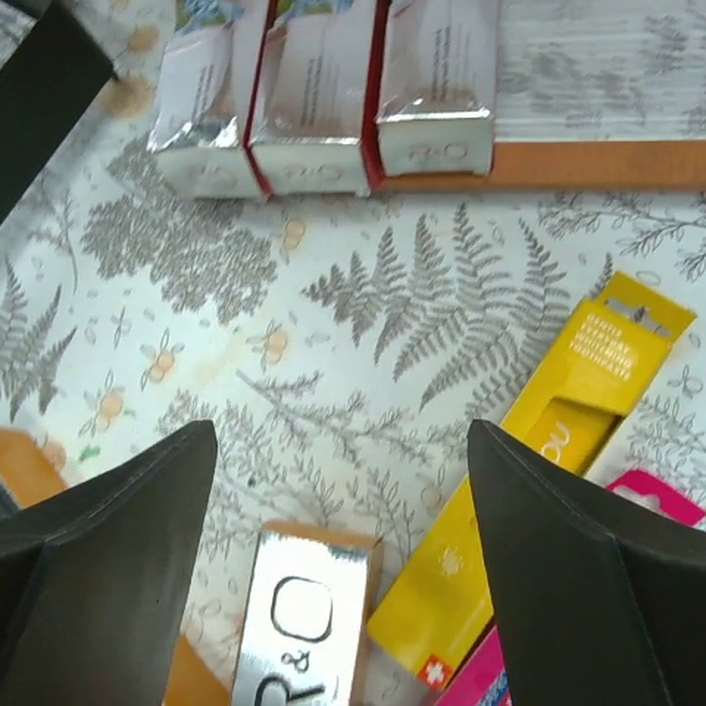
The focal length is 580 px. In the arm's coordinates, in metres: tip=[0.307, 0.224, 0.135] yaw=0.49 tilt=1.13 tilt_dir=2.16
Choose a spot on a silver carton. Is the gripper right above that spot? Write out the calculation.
Silver carton: at (299, 618)
Going straight down, the gripper lands at: (398, 464)
Gap right in the picture ≈ -0.033 m
Gap up in the picture ≈ -0.060 m
Picture right, in the arm's axes = (cos(yaw), sin(yaw)) = (cos(0.49), sin(0.49)) = (0.882, 0.471)
Picture up, in the arm's axes = (-sin(yaw), cos(yaw)) = (-0.471, 0.882)
Move = gap right × picture right + gap up × picture up = -0.033 × (0.882, 0.471) + (-0.060) × (-0.471, 0.882) = (-0.001, -0.068) m
Target = tip + move = (0.307, 0.224) + (-0.001, -0.068) = (0.306, 0.156) m
Length of the move = √((-0.001)² + (-0.068)²) = 0.068 m
Lined up (within 0.02 m)? 0.068 ≥ 0.02, so no
